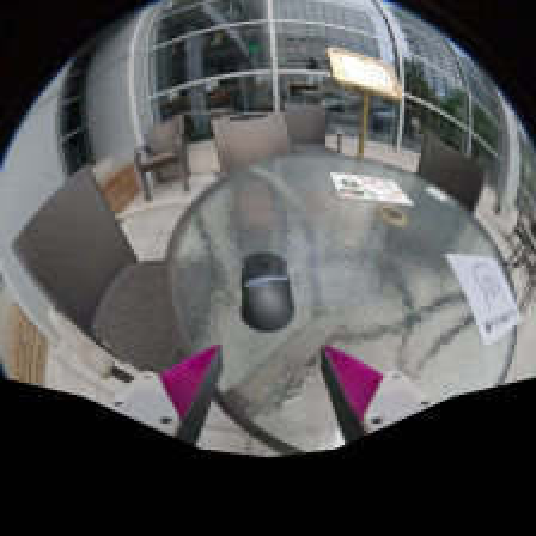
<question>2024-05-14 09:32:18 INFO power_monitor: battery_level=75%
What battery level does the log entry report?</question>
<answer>75%</answer>
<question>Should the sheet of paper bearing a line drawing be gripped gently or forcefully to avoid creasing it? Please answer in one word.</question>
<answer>Gently</answer>
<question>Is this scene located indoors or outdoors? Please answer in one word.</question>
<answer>Outdoors</answer>
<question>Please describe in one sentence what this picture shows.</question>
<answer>A gripper with magenta pads is positioned over a round glass table holding a dark computer mouse and printed sheets, with woven chairs and a large-windowed building around it.</answer>
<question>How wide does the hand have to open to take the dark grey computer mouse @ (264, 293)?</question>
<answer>approx. 5.5 cm</answer>
